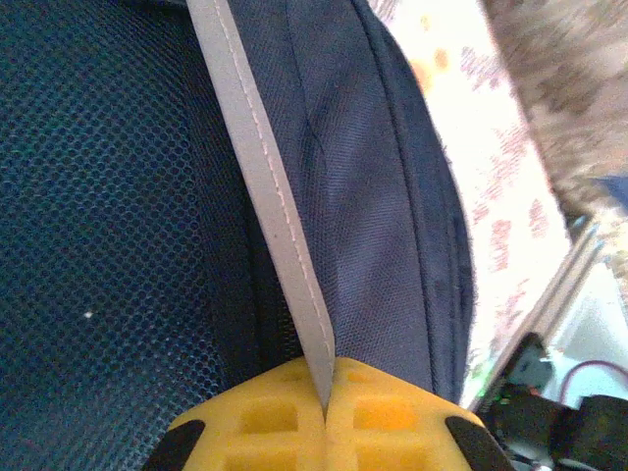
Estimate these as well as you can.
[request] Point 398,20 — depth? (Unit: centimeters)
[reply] 34.3 cm.
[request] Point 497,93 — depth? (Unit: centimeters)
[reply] 42.1 cm.
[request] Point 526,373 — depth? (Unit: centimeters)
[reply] 43.4 cm.
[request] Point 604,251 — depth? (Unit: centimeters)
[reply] 55.5 cm.
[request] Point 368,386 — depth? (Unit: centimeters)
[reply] 7.4 cm.
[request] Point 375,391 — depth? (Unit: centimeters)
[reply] 7.2 cm.
